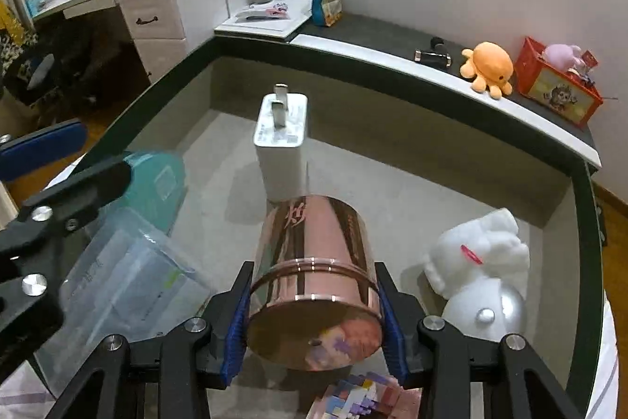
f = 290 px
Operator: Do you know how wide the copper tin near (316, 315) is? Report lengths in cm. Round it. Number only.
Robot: 4
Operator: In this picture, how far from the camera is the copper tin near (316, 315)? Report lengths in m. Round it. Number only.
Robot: 0.07
